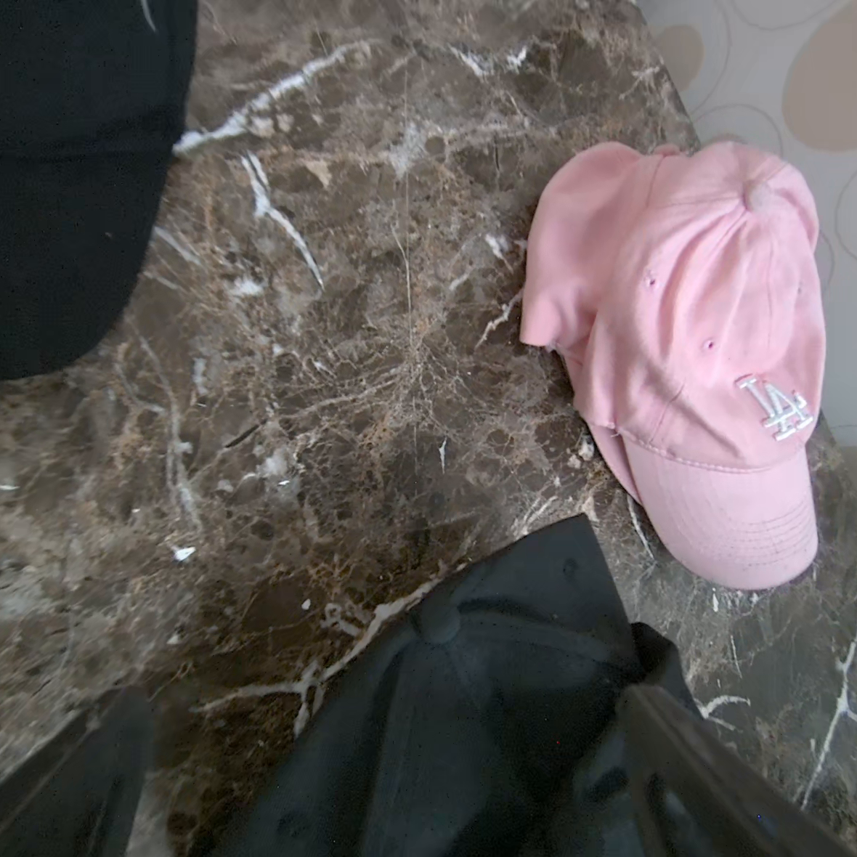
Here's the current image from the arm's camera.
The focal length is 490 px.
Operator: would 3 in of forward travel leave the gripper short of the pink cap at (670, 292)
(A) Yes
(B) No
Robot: (A)
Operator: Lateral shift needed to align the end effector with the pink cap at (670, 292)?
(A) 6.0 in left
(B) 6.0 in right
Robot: (B)
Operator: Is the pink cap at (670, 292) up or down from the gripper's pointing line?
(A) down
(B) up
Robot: (B)
